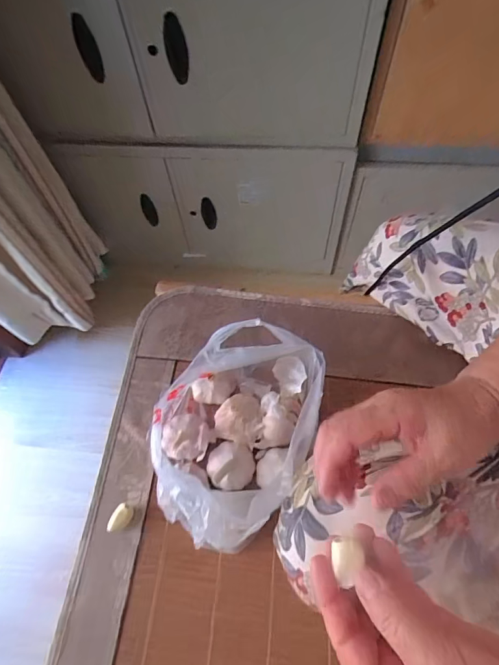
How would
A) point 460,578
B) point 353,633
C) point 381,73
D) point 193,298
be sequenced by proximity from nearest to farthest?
point 353,633 < point 460,578 < point 193,298 < point 381,73

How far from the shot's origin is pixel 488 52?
0.663m

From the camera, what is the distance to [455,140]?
2.612 feet

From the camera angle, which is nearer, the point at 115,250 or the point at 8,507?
the point at 8,507

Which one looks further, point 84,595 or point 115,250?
point 115,250

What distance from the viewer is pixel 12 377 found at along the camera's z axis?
106.2cm

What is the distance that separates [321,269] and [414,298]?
2.183 ft

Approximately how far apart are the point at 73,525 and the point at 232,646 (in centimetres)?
64.7

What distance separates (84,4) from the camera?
571mm

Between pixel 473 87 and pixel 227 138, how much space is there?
474 millimetres

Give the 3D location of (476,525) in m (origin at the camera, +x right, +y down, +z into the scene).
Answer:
(0.182, 0.155, 0.307)

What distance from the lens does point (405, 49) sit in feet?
2.207

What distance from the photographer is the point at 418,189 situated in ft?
2.998

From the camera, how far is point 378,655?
0.707ft

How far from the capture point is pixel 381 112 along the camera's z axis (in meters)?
0.765

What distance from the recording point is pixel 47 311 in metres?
0.959

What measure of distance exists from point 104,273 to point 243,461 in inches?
33.80

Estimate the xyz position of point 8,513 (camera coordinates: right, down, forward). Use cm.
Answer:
(-57.5, 43.2, 91.3)

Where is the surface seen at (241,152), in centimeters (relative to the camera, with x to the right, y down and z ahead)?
(-1.7, -38.7, 82.1)

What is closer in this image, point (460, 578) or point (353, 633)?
point (353, 633)

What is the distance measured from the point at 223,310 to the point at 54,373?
705 millimetres

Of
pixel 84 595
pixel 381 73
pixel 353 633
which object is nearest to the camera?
pixel 353 633

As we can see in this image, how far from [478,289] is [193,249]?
2.688 feet
